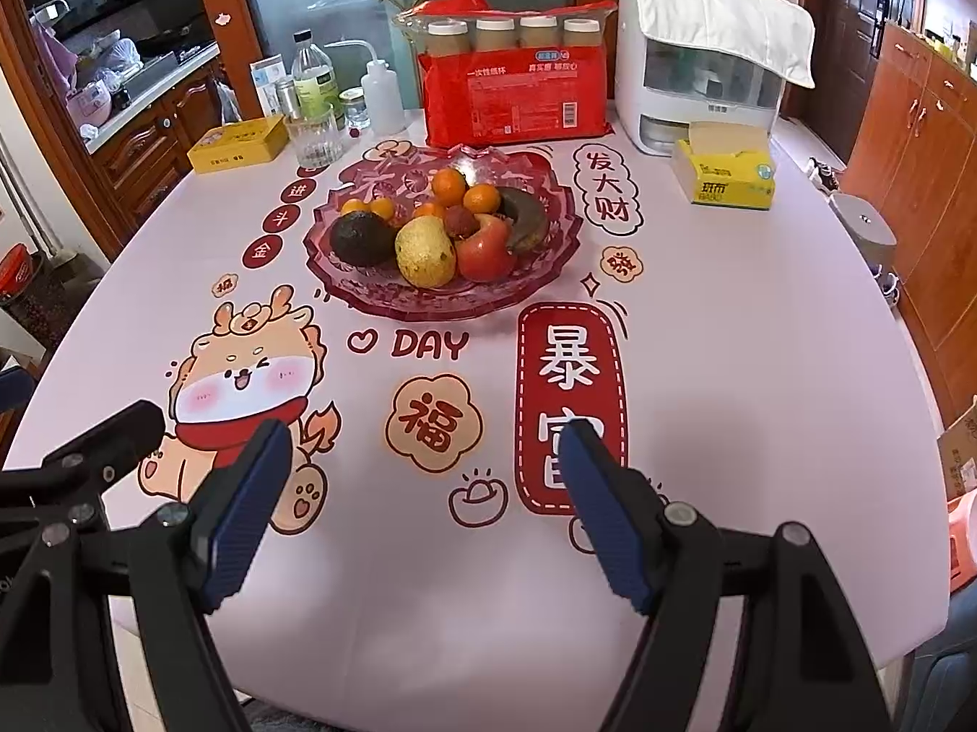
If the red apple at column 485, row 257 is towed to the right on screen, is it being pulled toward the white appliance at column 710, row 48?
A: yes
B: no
A
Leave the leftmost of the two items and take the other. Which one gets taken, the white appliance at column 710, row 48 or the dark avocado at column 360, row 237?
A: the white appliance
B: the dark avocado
A
